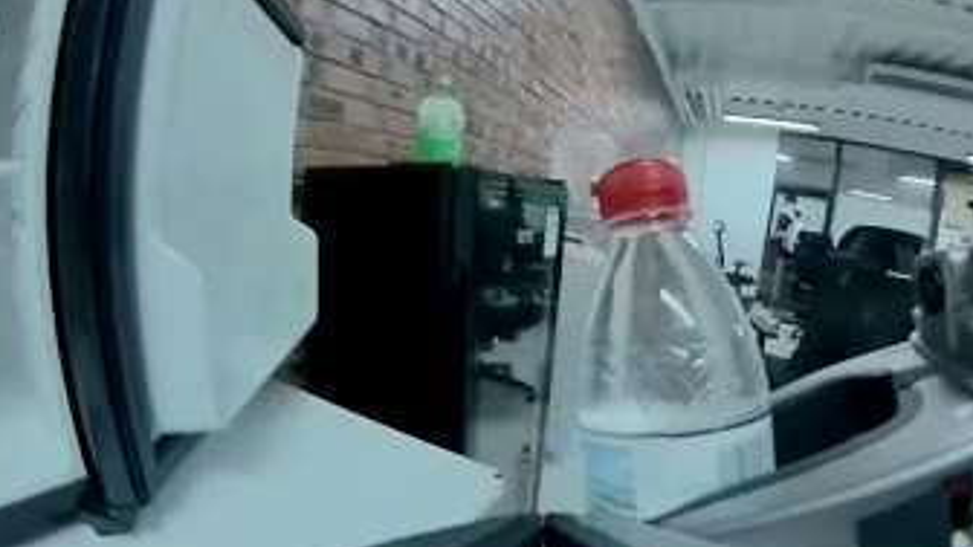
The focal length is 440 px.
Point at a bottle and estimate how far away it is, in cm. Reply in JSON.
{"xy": [679, 397], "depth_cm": 11.6}
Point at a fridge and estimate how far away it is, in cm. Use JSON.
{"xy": [441, 259], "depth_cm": 65.1}
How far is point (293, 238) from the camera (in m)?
0.516
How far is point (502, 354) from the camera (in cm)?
78.1
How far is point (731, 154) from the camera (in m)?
4.861
